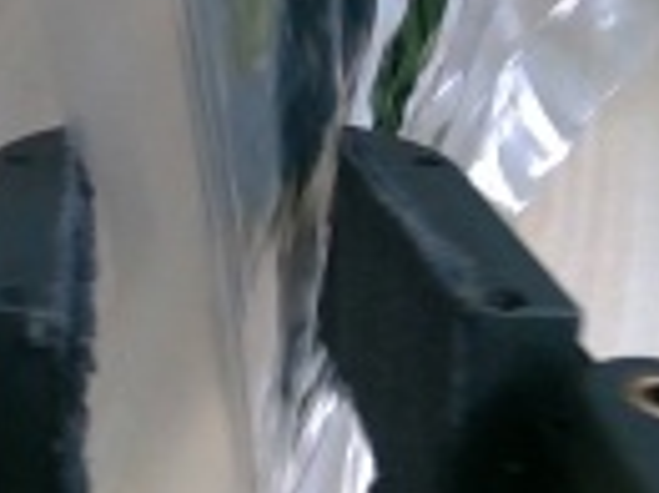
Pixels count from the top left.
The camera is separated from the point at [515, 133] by 10.5 inches.
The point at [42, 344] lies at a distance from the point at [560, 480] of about 1.4 inches.
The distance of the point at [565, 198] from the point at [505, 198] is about 0.6 inches.
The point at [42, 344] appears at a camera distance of 2.9 inches.
